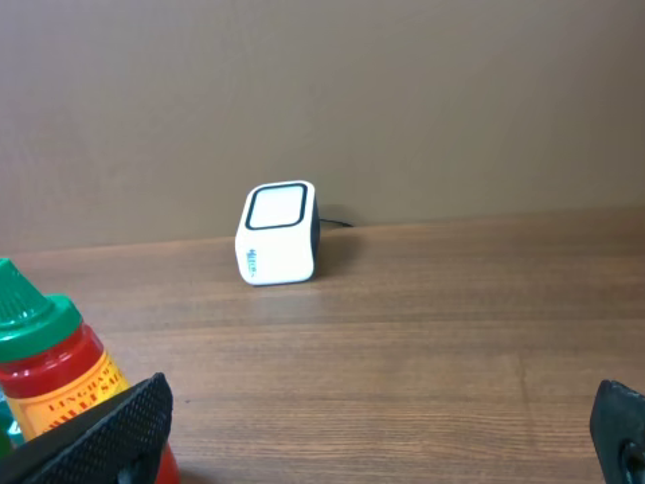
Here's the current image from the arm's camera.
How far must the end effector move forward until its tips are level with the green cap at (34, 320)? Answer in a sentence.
Counting only the direction the gripper points, the green cap at (34, 320) is ahead of the jaw tips by 9.8 cm.

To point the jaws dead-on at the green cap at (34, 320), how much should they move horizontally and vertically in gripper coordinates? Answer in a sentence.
It's 16.6 cm to the left and 4.9 cm down in the gripper's frame.

